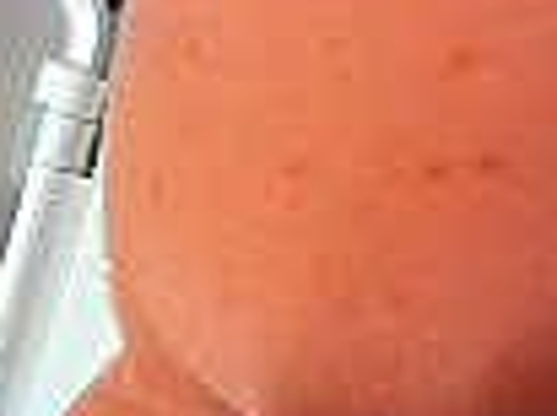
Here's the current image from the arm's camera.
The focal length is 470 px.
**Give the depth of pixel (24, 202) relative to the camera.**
196 millimetres

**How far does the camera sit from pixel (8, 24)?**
183 millimetres

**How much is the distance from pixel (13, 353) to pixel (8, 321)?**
16 millimetres

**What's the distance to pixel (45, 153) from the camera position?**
193 millimetres

